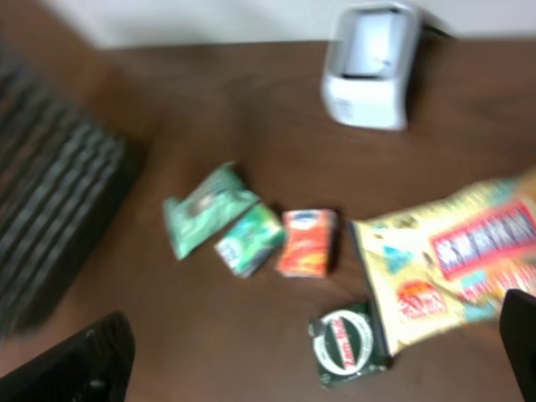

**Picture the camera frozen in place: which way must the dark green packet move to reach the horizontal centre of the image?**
Left.

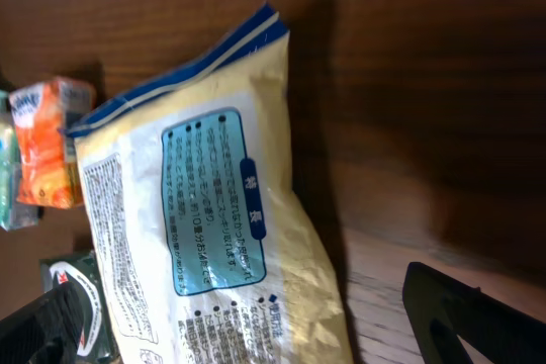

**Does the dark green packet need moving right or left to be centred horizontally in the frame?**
Right.

